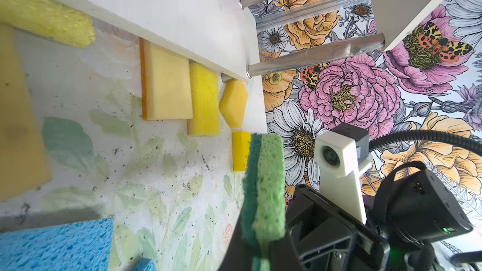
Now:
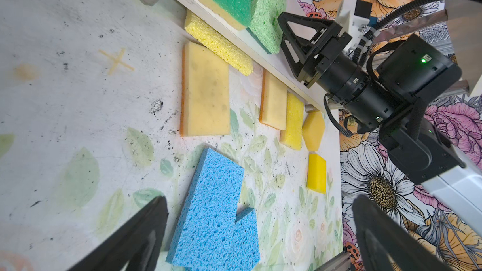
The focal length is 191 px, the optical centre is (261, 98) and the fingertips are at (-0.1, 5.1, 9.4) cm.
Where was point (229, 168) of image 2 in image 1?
[69, 242]
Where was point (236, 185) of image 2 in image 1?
[95, 261]
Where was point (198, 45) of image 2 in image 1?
out of view
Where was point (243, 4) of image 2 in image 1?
out of view
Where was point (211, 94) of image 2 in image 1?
out of view
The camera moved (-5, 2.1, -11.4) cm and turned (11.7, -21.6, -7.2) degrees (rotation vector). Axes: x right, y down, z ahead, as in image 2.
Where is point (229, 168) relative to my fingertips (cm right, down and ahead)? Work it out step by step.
In image 1: (69, 242)
Lens distortion: small
Without the rotation = (69, 242) rotated by (-11.7, 21.6, 7.2) degrees = (146, 241)
Parallax in x = 146 − 229 = -83 px
Pixels from centre = 146 − 261 = -115 px
Depth = (focal length × move right − pixels from centre × move ahead) ÷ parallax = (191 × (-5) − (-115) × (-11.4)) ÷ (-83) = (-955 − 1311) ÷ (-83) = -2266 ÷ (-83) = 27.3 cm
Right of the camera ≈ -4.5 cm
Down from the camera ≈ 9.3 cm
Offset = (right, down, depth) − fingertips = (-4.5, 9.3, 27.3) − (-0.1, 5.1, 9.4) = (-4.4, 4.2, 17.9) cm
Between the fingers? no
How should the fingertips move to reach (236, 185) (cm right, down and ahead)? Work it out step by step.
In image 1: (95, 261)
Lens distortion: small
Without the rotation = (95, 261) rotated by (-11.7, 21.6, 7.2) degrees = (158, 269)
Parallax in y = 269 − 185 = 84 px
Pixels from centre = 269 − 98 = 171 px
Depth = (focal length × move down − pixels from centre × move ahead) ÷ parallax = (191 × 2.1 − 171 × (-11.4)) ÷ 84 = (401.1 − (-1949.4)) ÷ 84 = 2350.5 ÷ 84 = 28.0 cm
Right of the camera ≈ -3.6 cm
Down from the camera ≈ 11.9 cm
Offset = (right, down, depth) − fingertips = (-3.6, 11.9, 28.0) − (-0.1, 5.1, 9.4) = (-3.5, 6.8, 18.6) cm
Between the fingers? no
